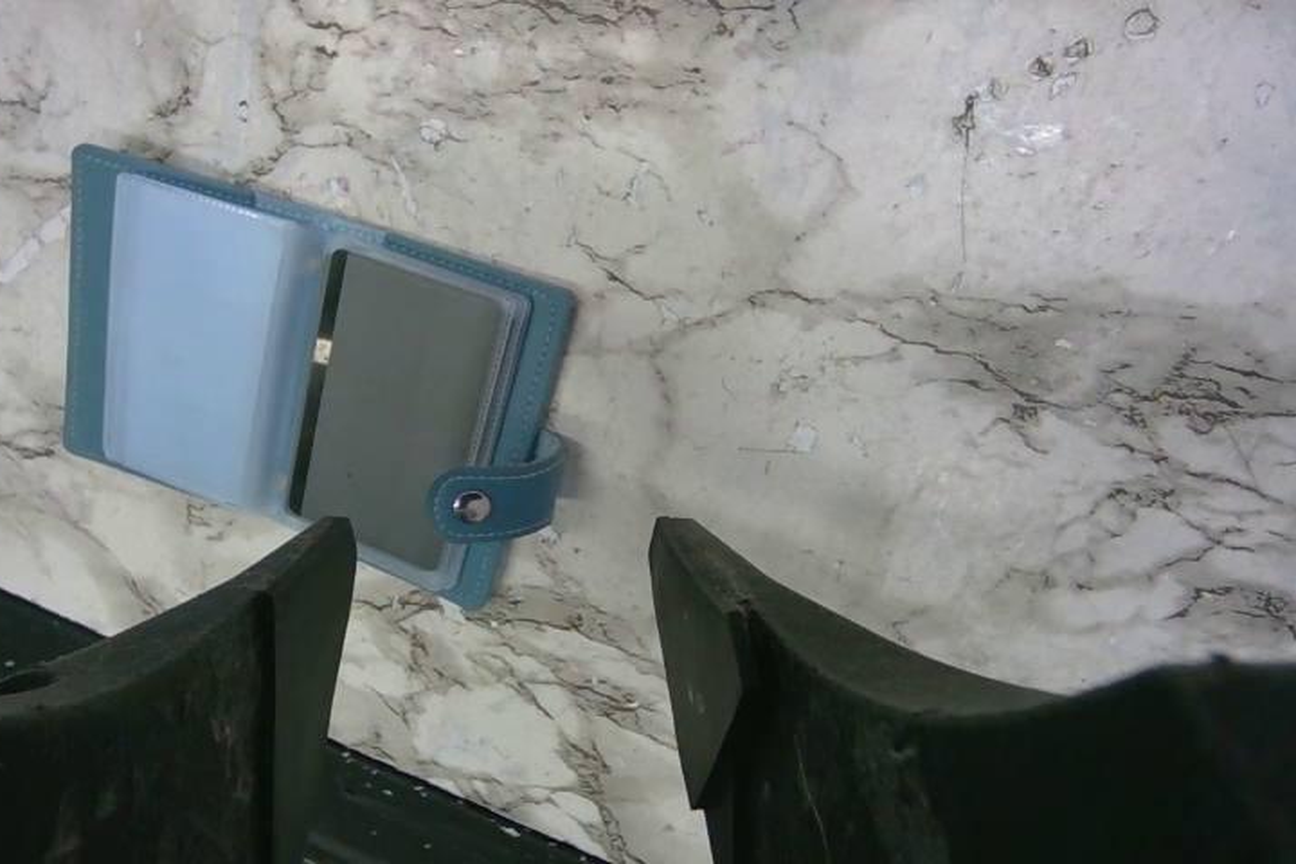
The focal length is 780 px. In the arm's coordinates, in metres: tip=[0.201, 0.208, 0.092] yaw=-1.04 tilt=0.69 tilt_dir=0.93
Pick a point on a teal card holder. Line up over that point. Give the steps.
Teal card holder: pixel (314, 360)
Where the gripper would land: (600, 434)
Error right in the image ~ -0.083 m
Error up in the image ~ 0.020 m
Image right, in the arm's axes = (cos(yaw), sin(yaw)) = (cos(-1.04), sin(-1.04)) = (0.506, -0.862)
Image up, in the arm's axes = (-sin(yaw), cos(yaw)) = (0.862, 0.506)
Move = error right * image right + error up * image up = -0.083 * (0.506, -0.862) + 0.020 * (0.862, 0.506) = (-0.025, 0.082) m
Target = tip + move = (0.201, 0.208) + (-0.025, 0.082) = (0.176, 0.290) m
Distance to move = sqrt((-0.025)**2 + 0.082**2) = 0.086 m
Lined up before the move (within 0.02 m)? 0.086 >= 0.02, so no
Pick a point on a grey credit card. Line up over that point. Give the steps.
Grey credit card: pixel (414, 332)
Where the gripper would land: (600, 434)
Error right in the image ~ -0.050 m
Error up in the image ~ 0.029 m
Image right, in the arm's axes = (cos(yaw), sin(yaw)) = (cos(-1.04), sin(-1.04)) = (0.506, -0.862)
Image up, in the arm's axes = (-sin(yaw), cos(yaw)) = (0.862, 0.506)
Move = error right * image right + error up * image up = -0.050 * (0.506, -0.862) + 0.029 * (0.862, 0.506) = (0.000, 0.058) m
Target = tip + move = (0.201, 0.208) + (0.000, 0.058) = (0.201, 0.266) m
Distance to move = sqrt(0.000**2 + 0.058**2) = 0.058 m
Lined up before the move (within 0.02 m)? 0.058 >= 0.02, so no
